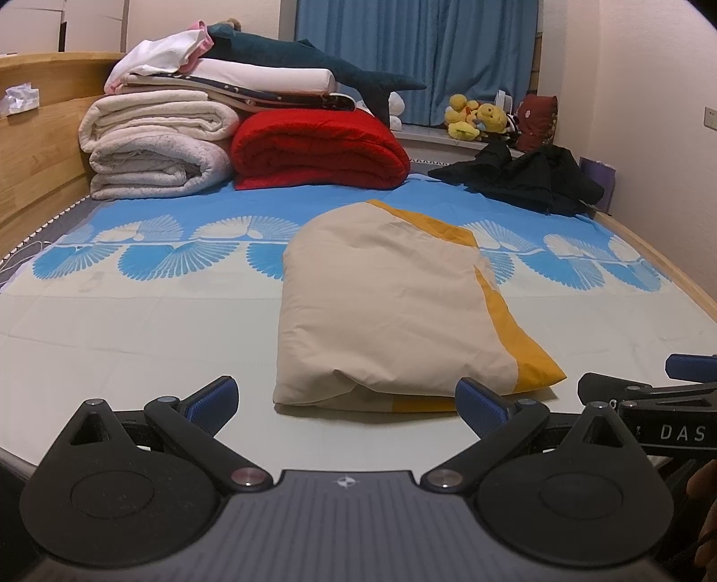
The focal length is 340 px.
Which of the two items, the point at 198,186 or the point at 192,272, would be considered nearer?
the point at 192,272

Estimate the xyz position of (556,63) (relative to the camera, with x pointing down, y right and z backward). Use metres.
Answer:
(-1.342, 1.169, -1.257)

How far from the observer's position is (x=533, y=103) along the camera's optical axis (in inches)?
55.39

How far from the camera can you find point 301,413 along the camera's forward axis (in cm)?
34.1

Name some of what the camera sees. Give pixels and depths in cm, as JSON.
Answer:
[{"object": "bed", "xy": [135, 340], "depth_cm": 40.6}, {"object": "stacked bedding", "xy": [157, 143], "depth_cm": 85.4}, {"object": "shark toy", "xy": [287, 52], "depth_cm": 96.3}, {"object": "folded cloth", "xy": [395, 309], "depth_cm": 36.9}]

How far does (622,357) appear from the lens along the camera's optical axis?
423mm

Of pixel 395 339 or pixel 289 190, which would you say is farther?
pixel 289 190

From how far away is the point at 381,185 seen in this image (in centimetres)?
106.0

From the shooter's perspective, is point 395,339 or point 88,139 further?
point 88,139

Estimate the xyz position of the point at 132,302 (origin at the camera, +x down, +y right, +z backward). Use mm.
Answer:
(5, -372, -480)

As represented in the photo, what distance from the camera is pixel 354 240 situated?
48.9cm

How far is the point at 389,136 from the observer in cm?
103.6

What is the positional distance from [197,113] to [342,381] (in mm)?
1036

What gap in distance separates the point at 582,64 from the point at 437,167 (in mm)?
1188

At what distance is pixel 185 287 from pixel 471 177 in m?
1.146

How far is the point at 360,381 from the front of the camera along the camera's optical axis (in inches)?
12.04

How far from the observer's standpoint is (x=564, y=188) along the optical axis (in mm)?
1056

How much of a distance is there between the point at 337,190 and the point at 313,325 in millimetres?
773
